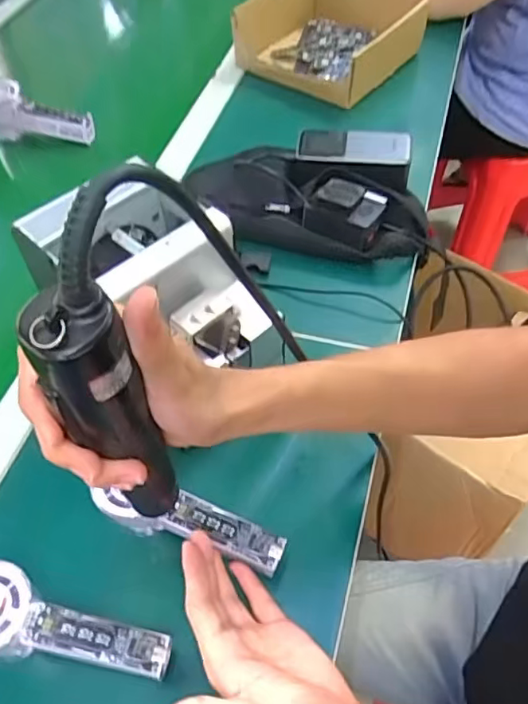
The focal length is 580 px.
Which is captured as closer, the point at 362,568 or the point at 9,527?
the point at 9,527

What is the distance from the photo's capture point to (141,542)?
1.436ft

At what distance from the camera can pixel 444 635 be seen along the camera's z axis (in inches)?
20.65

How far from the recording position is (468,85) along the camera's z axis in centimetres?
113.9

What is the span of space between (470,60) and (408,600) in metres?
0.98

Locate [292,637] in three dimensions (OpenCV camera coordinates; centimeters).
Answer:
(1.9, 18.9, 36.8)

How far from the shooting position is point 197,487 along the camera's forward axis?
0.46m

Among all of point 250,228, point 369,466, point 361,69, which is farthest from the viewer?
point 361,69

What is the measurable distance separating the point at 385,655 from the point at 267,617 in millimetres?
218

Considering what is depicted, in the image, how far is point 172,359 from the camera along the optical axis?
0.862 feet

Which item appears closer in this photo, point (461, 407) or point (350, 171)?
point (461, 407)

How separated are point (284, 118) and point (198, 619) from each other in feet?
2.25

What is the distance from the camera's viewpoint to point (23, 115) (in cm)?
82.2

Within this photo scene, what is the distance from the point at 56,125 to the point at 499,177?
88.2 centimetres

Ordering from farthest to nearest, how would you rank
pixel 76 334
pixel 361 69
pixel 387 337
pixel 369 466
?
1. pixel 361 69
2. pixel 387 337
3. pixel 369 466
4. pixel 76 334

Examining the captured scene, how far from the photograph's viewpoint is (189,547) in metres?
0.39

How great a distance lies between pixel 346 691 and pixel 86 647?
16.9 cm

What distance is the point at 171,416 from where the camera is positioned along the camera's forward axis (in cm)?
28.1

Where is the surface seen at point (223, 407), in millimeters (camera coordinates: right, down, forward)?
(-21, 30, 302)

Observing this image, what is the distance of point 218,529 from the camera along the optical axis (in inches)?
16.30

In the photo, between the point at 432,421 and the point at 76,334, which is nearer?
the point at 76,334

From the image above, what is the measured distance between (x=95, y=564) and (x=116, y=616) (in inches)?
1.66

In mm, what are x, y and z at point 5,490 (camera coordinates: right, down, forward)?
(-201, 109, 449)
